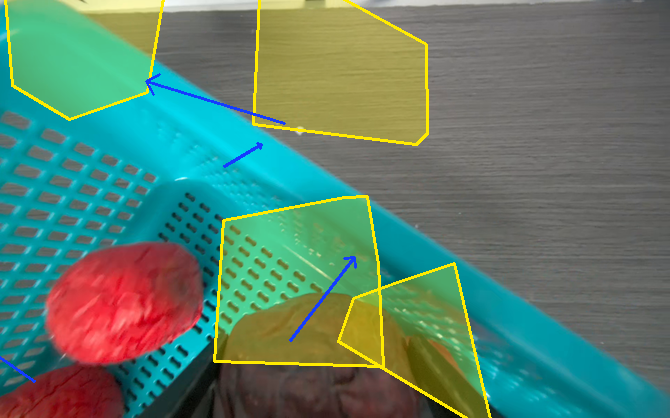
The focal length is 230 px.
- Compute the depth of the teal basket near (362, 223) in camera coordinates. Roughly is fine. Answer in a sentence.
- The camera is separated from the teal basket near (362, 223) by 0.08m.
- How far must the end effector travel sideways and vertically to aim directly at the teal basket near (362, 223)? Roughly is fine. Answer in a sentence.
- To point right at the teal basket near (362, 223), I need to shift 0.01m to the right and 0.05m up.
